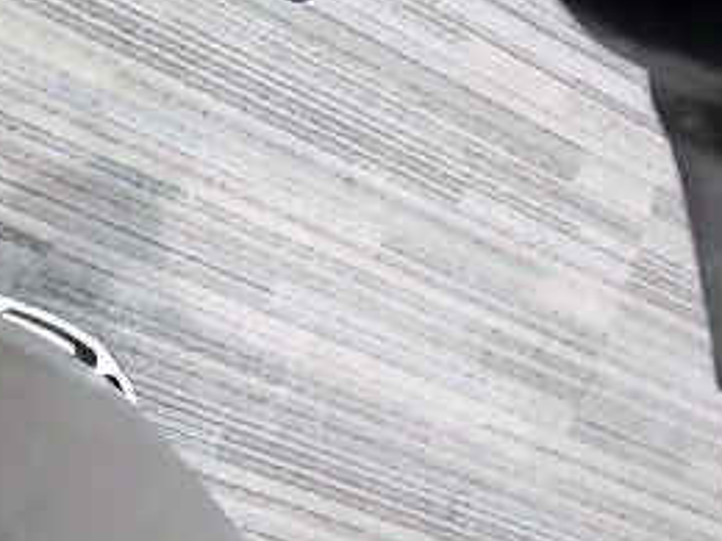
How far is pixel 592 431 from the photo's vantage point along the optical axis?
770 millimetres

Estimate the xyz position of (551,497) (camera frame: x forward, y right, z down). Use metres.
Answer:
(0.759, 0.158, 0.190)

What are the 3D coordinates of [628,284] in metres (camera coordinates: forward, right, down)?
(0.771, 0.232, 0.010)

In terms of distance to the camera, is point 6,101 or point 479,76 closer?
point 6,101

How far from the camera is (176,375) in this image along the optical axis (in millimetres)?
621

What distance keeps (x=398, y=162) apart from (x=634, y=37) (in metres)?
0.60

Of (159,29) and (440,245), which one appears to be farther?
(440,245)

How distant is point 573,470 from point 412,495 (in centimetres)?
15.2

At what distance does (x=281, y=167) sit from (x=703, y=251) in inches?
22.10

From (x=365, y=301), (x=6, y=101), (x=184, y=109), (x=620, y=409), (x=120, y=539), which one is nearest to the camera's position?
(x=120, y=539)

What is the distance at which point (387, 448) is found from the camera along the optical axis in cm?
69.3

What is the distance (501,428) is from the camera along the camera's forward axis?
0.73m

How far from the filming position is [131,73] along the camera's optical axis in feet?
1.92

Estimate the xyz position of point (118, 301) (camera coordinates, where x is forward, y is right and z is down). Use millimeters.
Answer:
(599, -176, 22)

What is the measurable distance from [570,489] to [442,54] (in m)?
0.39

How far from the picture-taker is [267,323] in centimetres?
64.5

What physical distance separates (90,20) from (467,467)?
464mm

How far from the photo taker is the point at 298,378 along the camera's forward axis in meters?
0.66

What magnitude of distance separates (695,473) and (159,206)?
0.54 meters

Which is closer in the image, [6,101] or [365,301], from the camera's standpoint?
[6,101]

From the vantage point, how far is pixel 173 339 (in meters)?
0.62

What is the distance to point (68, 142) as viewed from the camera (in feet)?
1.88

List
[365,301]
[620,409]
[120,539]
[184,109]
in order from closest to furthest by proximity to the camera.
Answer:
[120,539]
[184,109]
[365,301]
[620,409]
